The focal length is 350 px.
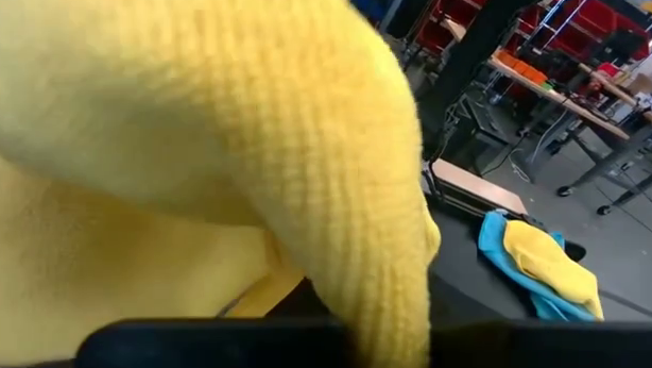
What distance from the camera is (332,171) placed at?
0.062 metres

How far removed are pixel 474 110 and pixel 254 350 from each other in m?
2.582

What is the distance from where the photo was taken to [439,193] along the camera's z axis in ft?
2.093

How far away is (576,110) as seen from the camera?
2904mm

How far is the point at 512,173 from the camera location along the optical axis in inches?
128.17

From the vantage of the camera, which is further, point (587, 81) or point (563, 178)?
point (563, 178)

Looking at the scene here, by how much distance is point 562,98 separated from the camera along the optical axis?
2887mm

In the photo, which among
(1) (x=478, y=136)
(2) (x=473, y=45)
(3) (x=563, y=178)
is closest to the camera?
(2) (x=473, y=45)

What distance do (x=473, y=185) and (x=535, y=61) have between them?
3293mm

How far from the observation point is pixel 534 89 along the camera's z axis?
9.496 feet

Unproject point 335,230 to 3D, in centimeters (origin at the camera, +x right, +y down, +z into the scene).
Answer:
(0.2, 0.9, 6.3)

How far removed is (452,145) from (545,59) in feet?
6.189

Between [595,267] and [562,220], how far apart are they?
1.579 feet

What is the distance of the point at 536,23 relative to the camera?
3751 mm

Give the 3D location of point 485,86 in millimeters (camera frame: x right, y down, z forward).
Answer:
(1846, -1122, 3961)

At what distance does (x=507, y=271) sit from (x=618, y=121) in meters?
3.675

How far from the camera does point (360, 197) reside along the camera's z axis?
0.206 feet

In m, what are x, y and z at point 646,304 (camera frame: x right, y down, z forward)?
(2.421, 0.912, 2.574)

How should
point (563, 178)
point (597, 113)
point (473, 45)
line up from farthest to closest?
point (563, 178), point (597, 113), point (473, 45)

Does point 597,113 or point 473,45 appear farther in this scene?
point 597,113

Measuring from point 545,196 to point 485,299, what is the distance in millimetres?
3239

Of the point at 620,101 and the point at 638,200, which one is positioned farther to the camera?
the point at 638,200

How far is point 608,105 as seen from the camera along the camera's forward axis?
3.239 meters
